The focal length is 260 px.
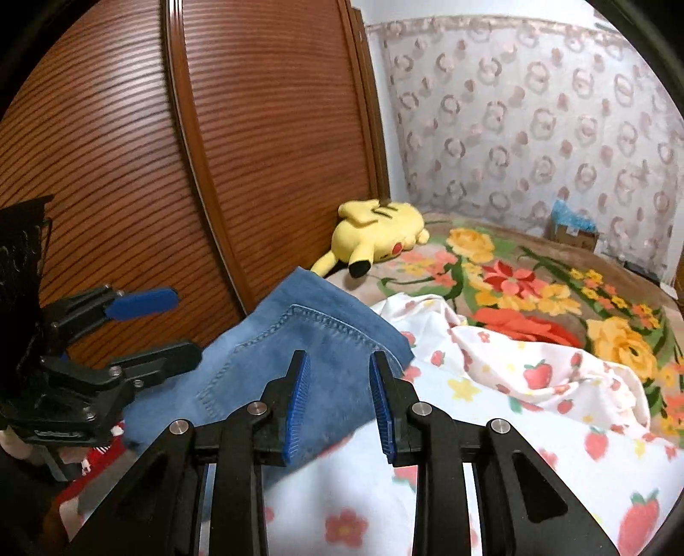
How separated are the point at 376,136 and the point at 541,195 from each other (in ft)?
3.505

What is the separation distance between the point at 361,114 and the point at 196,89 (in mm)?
594

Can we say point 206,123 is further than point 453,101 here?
No

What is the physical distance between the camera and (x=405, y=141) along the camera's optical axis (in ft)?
5.019

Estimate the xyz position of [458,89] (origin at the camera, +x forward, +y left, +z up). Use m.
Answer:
(1.111, -0.707, 1.204)

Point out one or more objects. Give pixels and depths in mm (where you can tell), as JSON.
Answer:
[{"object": "floral blanket", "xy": [534, 291], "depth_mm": 608}, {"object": "wooden wardrobe door", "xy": [256, 141], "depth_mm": 580}, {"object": "white strawberry-print sheet", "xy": [491, 385]}]

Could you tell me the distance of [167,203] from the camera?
465 millimetres

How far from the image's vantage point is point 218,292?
627mm

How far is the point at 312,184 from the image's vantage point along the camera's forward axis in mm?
759

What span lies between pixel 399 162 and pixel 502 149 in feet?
2.341

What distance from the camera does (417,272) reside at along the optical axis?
2.422 ft

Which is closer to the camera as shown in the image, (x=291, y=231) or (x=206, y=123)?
(x=206, y=123)

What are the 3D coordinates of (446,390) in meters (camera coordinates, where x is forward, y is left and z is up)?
(0.183, -0.082, -0.072)

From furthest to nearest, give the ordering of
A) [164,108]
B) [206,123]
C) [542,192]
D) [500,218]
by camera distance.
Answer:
[500,218]
[542,192]
[206,123]
[164,108]

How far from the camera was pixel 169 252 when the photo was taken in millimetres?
499

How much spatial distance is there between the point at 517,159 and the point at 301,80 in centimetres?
127.5

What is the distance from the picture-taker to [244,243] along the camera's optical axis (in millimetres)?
649

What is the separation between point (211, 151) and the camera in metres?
0.503
